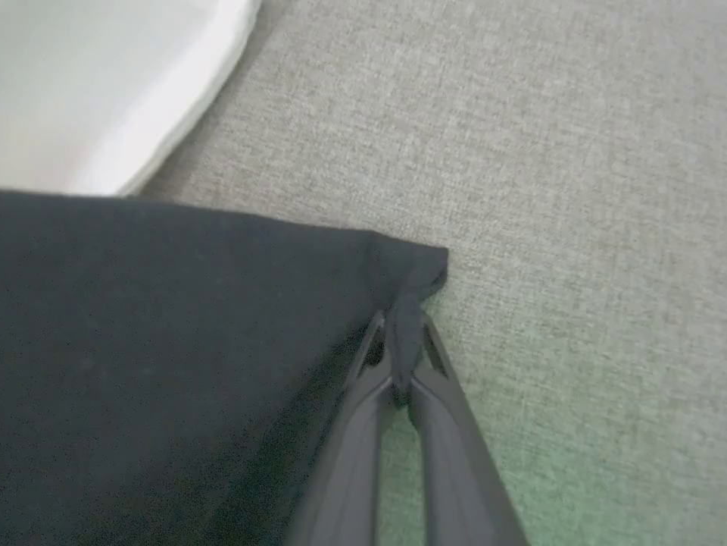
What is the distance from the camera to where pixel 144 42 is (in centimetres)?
11.1

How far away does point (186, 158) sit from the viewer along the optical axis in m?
0.108

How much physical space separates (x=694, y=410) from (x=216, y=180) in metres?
0.147

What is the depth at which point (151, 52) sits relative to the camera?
0.110 meters

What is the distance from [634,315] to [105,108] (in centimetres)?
15.8

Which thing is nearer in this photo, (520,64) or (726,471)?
(726,471)

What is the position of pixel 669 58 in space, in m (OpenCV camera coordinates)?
(0.112, -0.079, 0.123)

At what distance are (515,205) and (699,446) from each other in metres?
0.083

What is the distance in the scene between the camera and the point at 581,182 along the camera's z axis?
4.24 inches

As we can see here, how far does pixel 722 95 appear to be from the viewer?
0.390 feet

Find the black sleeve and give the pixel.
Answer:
(147, 341)

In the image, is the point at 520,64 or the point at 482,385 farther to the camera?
the point at 520,64

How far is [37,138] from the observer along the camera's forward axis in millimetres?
106

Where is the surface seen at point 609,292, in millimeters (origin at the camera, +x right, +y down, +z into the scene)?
(70, 6, 100)

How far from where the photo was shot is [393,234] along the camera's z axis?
103mm

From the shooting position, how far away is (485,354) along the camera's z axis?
3.78 inches

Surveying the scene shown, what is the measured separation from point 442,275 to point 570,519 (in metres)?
0.069
